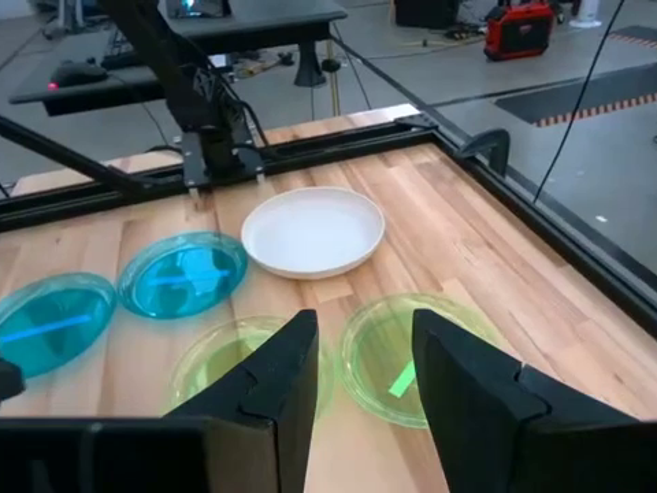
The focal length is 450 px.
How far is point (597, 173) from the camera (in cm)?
227.3
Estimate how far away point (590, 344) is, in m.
0.424
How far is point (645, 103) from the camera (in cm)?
289.5
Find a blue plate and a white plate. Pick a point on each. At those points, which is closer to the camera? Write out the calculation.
Blue plate: at (182, 275), depth ≈ 53.9 cm
White plate: at (312, 232), depth ≈ 59.5 cm
Compare the depths: 53.9 < 59.5
Closer to the camera: blue plate
